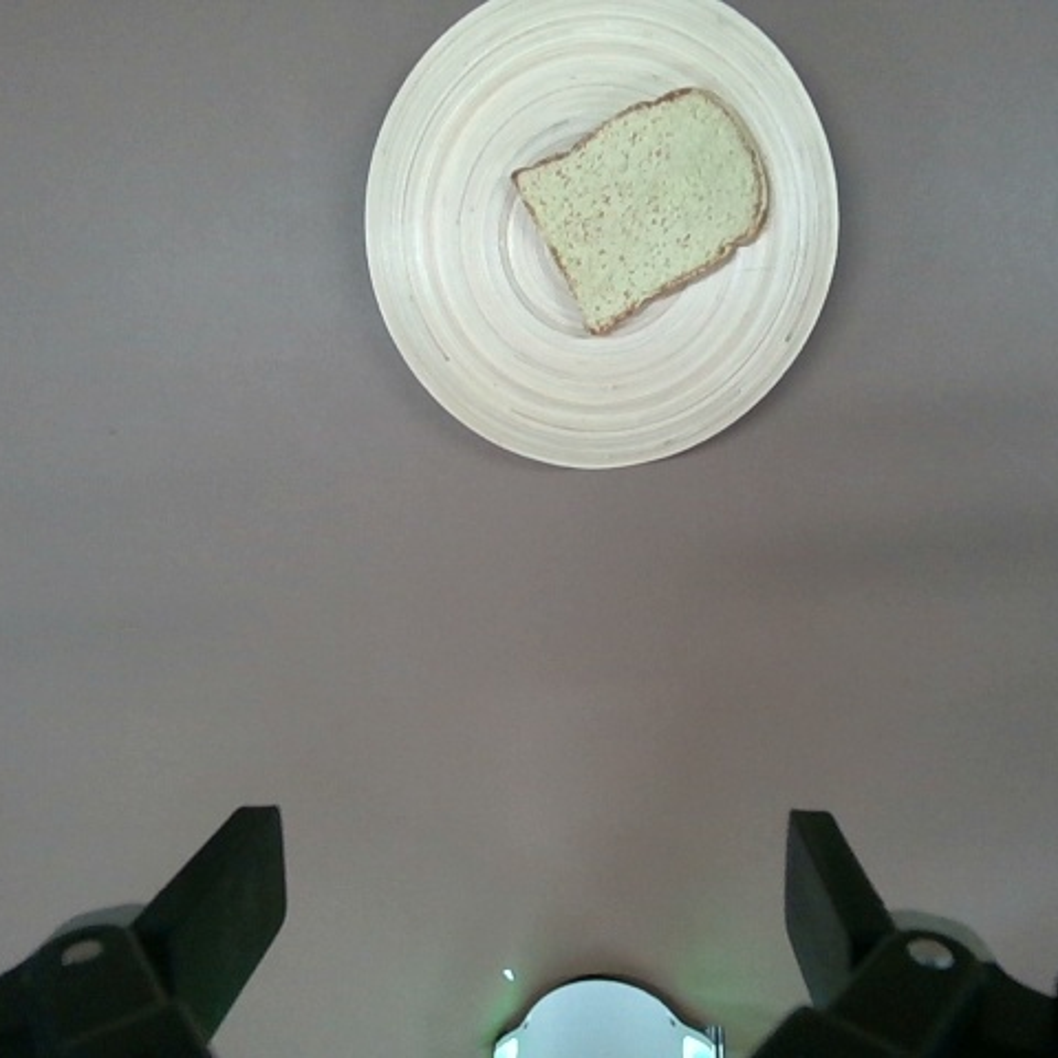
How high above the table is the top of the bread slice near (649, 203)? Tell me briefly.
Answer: Its top is 0.032m up.
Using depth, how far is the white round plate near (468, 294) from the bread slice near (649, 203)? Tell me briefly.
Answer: Estimated: 0.135m.
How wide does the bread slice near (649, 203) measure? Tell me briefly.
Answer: Roughly 0.143m.
